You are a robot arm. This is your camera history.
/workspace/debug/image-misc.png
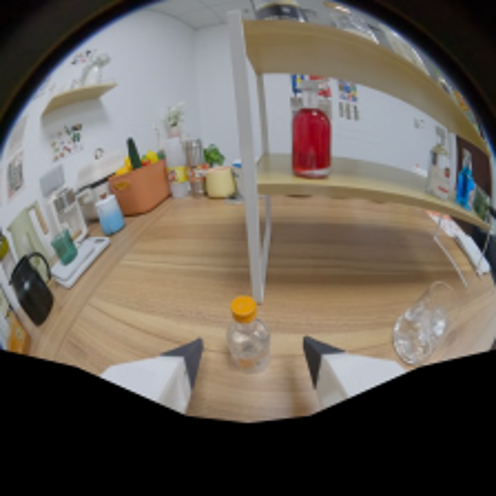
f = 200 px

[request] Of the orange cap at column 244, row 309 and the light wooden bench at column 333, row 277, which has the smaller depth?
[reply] the orange cap
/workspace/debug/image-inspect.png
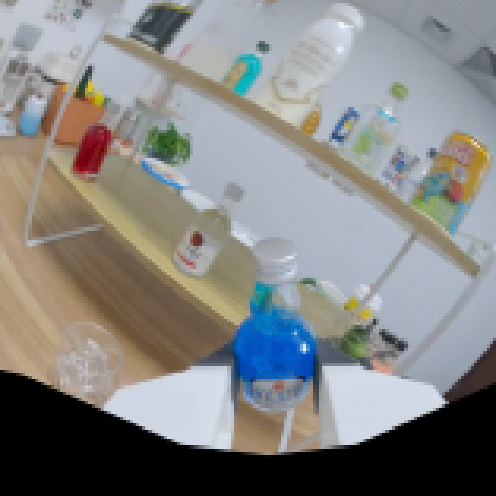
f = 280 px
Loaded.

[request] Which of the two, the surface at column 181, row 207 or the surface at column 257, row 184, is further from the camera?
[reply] the surface at column 257, row 184
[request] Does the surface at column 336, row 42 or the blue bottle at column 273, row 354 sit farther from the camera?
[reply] the surface at column 336, row 42
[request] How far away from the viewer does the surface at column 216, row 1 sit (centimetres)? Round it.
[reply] roughly 111 centimetres
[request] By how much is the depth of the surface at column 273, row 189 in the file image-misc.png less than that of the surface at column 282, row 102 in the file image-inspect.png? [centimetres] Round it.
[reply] 5 centimetres
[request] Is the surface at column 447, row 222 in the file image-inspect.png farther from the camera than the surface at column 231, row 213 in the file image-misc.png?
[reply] no
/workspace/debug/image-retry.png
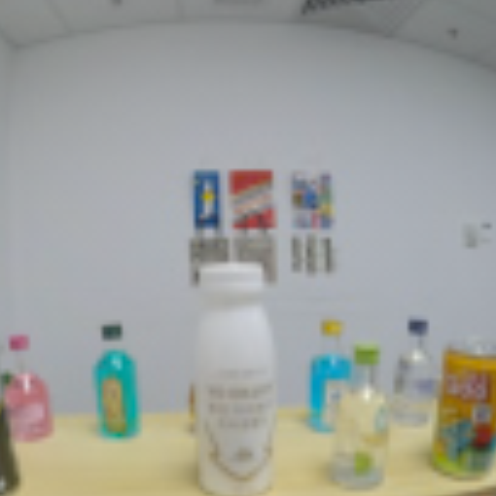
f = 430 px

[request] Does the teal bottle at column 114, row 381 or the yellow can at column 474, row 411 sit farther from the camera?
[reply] the teal bottle
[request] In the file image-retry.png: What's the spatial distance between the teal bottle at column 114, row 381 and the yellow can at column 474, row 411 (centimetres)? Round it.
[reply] roughly 29 centimetres
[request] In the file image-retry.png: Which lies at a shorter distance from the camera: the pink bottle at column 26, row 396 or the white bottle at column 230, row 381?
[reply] the white bottle
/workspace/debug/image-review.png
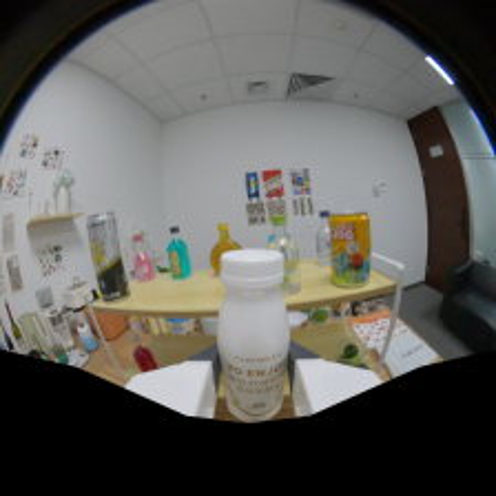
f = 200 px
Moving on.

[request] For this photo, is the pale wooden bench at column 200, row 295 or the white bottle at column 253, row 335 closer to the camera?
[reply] the white bottle
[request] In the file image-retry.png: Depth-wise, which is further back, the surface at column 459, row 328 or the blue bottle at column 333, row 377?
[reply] the surface at column 459, row 328
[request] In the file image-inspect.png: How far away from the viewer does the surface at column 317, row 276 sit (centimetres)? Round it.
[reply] roughly 212 centimetres
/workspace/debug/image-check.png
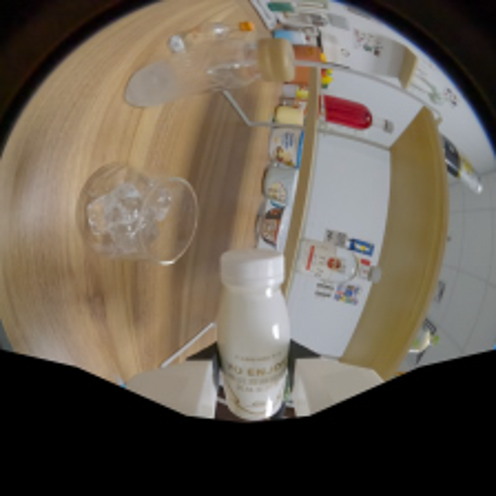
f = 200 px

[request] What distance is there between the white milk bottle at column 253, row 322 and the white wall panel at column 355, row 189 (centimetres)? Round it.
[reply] roughly 208 centimetres
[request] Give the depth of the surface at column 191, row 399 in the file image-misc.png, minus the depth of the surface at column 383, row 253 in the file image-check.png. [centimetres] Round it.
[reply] -15 centimetres
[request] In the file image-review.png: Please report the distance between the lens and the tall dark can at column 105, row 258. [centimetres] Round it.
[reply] roughly 23 centimetres
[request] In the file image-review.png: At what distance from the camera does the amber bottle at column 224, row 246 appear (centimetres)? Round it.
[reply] roughly 33 centimetres
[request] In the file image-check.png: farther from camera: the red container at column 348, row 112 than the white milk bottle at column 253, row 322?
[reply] yes
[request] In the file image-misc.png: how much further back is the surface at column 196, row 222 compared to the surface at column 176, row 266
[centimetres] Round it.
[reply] roughly 14 centimetres
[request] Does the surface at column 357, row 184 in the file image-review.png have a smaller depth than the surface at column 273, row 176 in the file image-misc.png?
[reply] no
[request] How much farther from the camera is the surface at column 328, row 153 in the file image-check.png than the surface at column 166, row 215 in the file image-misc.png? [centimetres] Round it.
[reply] 124 centimetres
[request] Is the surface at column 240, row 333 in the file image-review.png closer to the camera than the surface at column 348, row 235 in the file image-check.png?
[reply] yes
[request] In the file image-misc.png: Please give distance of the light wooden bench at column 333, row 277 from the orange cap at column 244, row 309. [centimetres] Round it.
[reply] roughly 20 centimetres
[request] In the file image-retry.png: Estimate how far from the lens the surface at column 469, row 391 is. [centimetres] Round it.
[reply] roughly 25 centimetres
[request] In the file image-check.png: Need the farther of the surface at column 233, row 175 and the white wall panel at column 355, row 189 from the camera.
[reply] the white wall panel at column 355, row 189
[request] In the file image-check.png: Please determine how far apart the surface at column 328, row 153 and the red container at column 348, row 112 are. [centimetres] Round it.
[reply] roughly 197 centimetres
